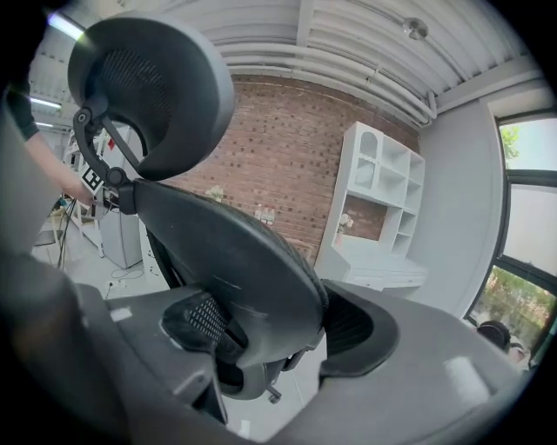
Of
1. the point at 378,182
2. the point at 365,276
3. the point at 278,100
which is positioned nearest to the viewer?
the point at 365,276

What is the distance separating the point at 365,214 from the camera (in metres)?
1.374

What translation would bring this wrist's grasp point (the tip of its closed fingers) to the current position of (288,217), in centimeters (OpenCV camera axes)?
(12.1, -5.2, 128.4)

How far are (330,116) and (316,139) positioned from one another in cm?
35.9

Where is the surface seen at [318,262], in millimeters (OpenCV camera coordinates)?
(436, 483, 1349)

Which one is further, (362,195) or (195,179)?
(195,179)

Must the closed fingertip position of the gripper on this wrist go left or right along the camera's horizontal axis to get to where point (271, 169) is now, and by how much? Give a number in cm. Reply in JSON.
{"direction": "left", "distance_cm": 6.2}

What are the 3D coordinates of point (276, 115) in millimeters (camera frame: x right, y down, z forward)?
(-16, -1110, 1212)

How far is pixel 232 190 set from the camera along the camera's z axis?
1350 millimetres

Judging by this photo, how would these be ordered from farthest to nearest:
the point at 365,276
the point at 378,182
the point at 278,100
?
the point at 278,100
the point at 378,182
the point at 365,276

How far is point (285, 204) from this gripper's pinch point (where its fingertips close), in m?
1.278

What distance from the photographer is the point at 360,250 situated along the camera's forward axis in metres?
1.050

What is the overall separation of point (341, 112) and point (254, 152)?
1.116m

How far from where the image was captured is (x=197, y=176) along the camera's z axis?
132.5 cm

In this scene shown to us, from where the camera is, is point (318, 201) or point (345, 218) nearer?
point (345, 218)

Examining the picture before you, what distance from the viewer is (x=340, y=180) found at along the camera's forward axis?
117.1cm

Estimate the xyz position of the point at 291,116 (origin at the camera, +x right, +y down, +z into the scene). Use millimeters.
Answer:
(153, -1101, 1211)

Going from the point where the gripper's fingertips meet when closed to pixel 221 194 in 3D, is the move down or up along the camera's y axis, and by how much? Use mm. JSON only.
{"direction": "up", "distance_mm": 290}

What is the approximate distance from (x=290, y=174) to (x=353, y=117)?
1057mm

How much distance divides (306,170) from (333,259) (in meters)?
0.901

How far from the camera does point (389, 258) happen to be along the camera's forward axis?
39.02 inches

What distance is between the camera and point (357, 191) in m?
1.021

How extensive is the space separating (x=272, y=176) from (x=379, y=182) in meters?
1.063

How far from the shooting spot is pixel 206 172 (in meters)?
1.319

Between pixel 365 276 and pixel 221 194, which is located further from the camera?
pixel 221 194

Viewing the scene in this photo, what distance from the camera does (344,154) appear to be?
115.1 cm

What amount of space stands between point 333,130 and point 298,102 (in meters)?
0.501
